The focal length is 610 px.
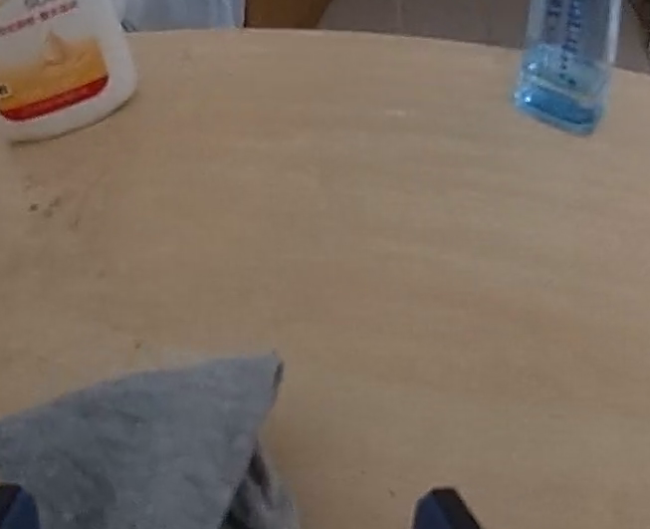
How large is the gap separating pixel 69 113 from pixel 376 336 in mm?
189

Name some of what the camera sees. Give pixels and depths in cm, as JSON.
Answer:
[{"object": "blue spray bottle", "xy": [572, 25], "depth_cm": 22.6}, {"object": "grey cloth", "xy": [164, 513], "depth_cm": 11.2}, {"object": "round wooden table", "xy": [473, 274], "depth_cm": 20.0}]

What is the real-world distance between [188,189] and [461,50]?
172 mm

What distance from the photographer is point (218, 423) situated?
126 mm

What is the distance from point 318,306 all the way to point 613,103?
0.20 meters

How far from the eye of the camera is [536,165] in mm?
240

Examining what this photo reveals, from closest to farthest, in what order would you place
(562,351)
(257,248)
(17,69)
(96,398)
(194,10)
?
(96,398) → (562,351) → (257,248) → (17,69) → (194,10)

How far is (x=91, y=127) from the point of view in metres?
0.28

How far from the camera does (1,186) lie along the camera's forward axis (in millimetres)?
255

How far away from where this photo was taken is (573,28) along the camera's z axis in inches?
8.90

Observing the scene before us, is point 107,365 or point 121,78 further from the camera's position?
point 121,78

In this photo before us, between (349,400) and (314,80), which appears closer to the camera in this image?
(349,400)

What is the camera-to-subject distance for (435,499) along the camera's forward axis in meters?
0.11

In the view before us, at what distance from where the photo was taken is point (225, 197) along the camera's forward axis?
0.768ft

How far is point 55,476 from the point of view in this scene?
12.9cm

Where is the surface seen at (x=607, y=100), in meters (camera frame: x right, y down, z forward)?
(0.144, -0.084, 0.277)

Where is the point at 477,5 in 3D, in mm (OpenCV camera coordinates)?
(616, -1005, 2176)

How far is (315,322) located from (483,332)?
52 millimetres
